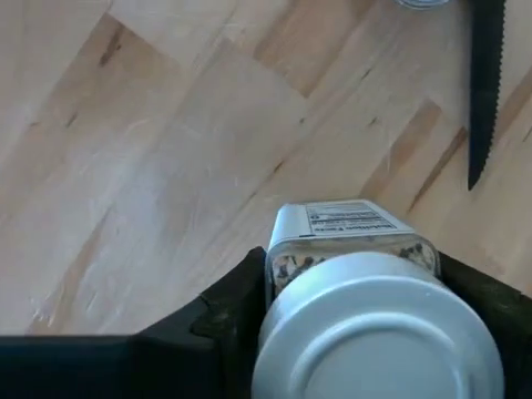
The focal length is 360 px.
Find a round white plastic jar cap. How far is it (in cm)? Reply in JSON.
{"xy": [370, 334], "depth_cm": 6.2}
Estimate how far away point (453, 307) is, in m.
0.062
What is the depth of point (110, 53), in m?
0.144
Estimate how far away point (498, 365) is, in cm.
6.4
